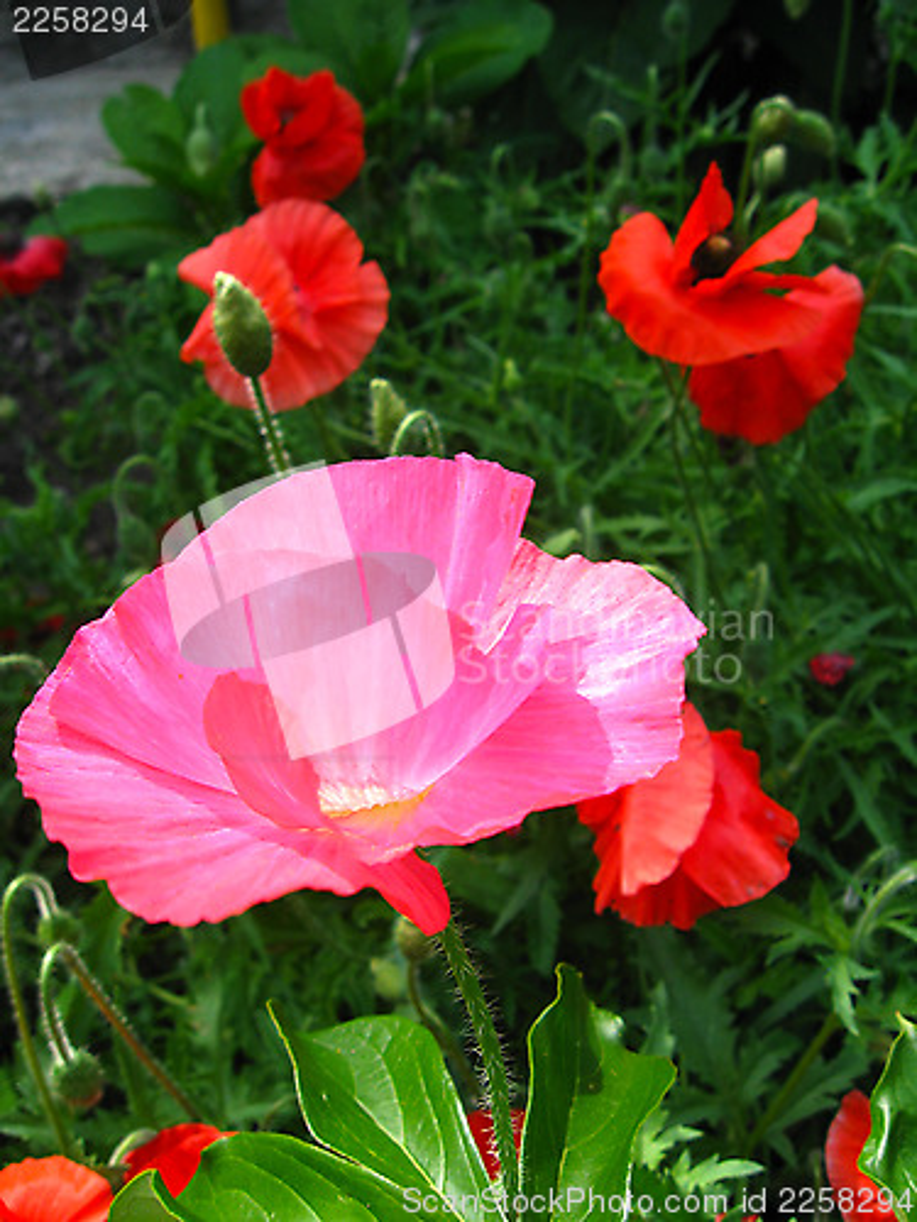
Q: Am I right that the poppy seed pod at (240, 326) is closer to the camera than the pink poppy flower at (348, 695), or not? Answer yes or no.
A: no
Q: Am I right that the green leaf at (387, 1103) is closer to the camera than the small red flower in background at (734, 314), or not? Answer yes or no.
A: yes
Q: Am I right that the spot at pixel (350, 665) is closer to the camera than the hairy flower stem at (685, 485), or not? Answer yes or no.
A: yes
